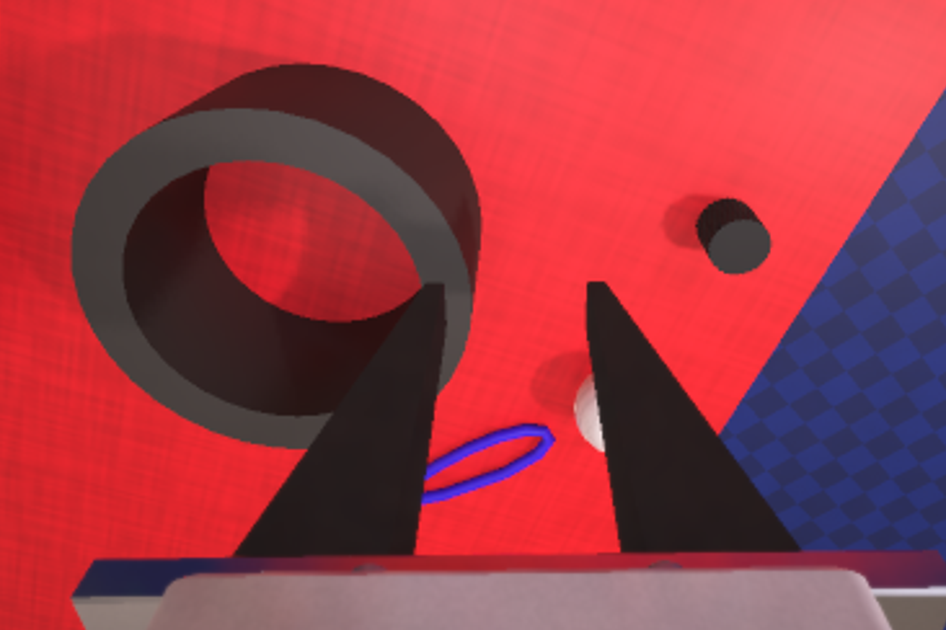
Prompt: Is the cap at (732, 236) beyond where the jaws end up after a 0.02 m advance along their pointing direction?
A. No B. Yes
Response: B

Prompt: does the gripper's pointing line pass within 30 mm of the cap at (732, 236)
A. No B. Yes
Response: A

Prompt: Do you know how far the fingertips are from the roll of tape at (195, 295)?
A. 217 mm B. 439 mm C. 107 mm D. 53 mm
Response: C

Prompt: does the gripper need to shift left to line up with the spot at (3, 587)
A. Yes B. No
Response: A

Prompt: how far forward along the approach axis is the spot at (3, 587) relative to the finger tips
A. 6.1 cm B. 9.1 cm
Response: A

